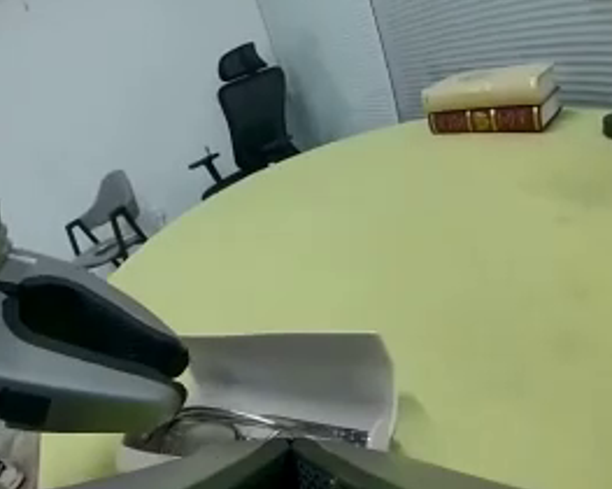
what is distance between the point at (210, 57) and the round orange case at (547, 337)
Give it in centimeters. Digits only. Not in the image
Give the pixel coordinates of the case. (299, 369)
